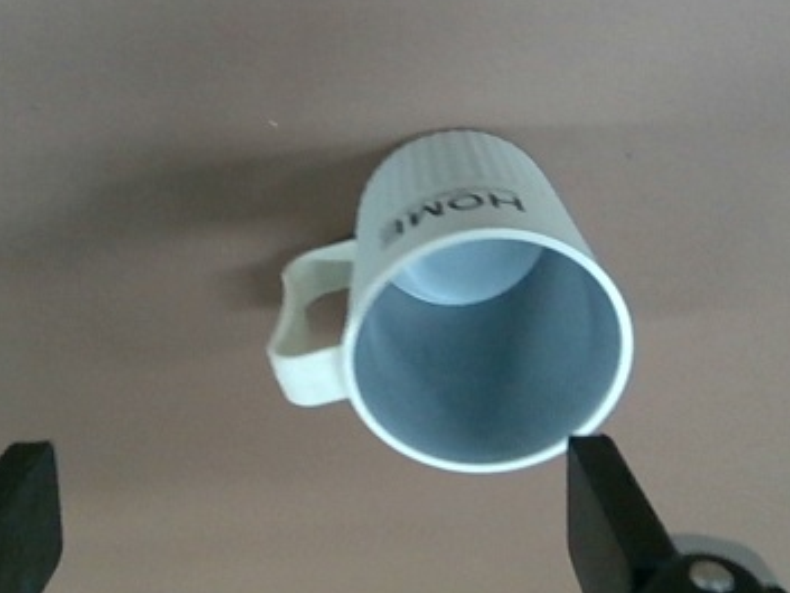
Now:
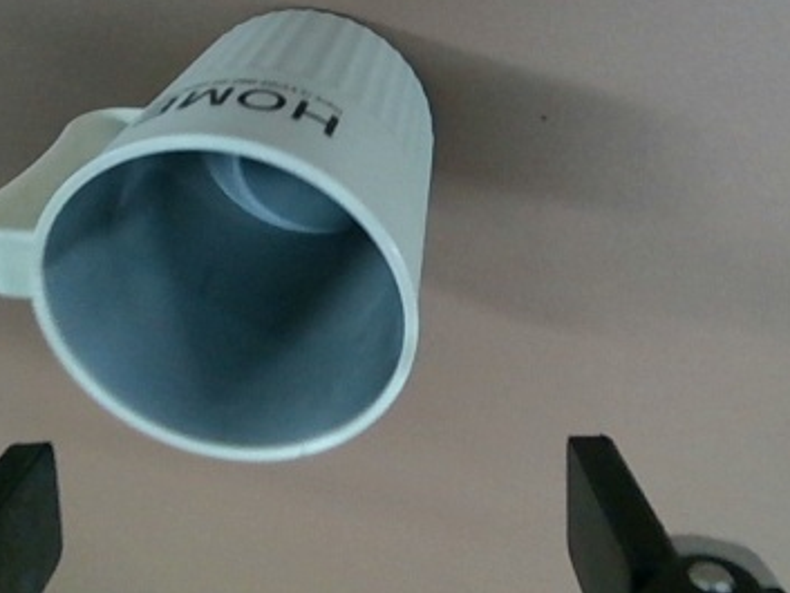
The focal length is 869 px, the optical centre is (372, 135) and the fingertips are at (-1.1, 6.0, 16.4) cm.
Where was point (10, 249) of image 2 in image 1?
[311, 368]
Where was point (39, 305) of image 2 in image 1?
[356, 401]
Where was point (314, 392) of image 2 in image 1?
[557, 401]
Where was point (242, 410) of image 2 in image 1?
[511, 433]
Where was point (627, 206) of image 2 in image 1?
[720, 203]
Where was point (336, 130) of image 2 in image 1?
[523, 205]
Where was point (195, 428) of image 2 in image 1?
[485, 456]
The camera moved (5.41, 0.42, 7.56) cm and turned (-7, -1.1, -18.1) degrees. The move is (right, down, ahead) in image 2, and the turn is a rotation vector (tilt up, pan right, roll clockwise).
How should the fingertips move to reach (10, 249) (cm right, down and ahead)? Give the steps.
Match in image 1: (311, 368)
Lens distortion: small
Corrected for the turn = (311, 368) rotated by (7, 1.1, 18.1) degrees = (277, 232)
Disparity in x = 277 - 10 = 267 px
Pixels from centre = 277 - 372 = -95 px
Depth = (focal length × move right - pixels from centre × move ahead) / disparity = (869 × 5.41 - (-95) × 7.56) / 267 = (4701.29 - (-718.2)) / 267 = 5419.49 / 267 = 20.3 cm
Right of the camera = (x - centre x) × depth / focal length = (10 - 372) × 20.3 / 869 = -8.5 cm
Down from the camera = (y - centre y) × depth / focal length = (249 - 135) × 20.3 / 869 = 2.7 cm
From the fingertips = (right, down, depth) - fingertips = (-8.5, 2.7, 20.3) - (-1.1, 6.0, 16.4) = (-7.4, -3.3, 3.9) cm
Would closing now pinch that exact spot? no
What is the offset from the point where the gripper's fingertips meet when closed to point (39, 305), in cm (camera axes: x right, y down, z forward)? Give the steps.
Match in image 1: (356, 401)
Lens distortion: small
Corrected for the turn = (356, 401) rotated by (7, 1.1, 18.1) degrees = (310, 275)
Disparity in x = 310 - 39 = 271 px
Pixels from centre = 310 - 372 = -62 px
Depth = (focal length × move right - pixels from centre × move ahead) / disparity = (869 × 5.41 - (-62) × 7.56) / 271 = (4701.29 - (-468.72)) / 271 = 5170.01 / 271 = 19.1 cm
Right of the camera = (x - centre x) × depth / focal length = (39 - 372) × 19.1 / 869 = -7.3 cm
Down from the camera = (y - centre y) × depth / focal length = (305 - 135) × 19.1 / 869 = 3.7 cm
From the fingertips = (right, down, depth) - fingertips = (-7.3, 3.7, 19.1) - (-1.1, 6.0, 16.4) = (-6.2, -2.3, 2.7) cm
Would closing now pinch that exact spot? no
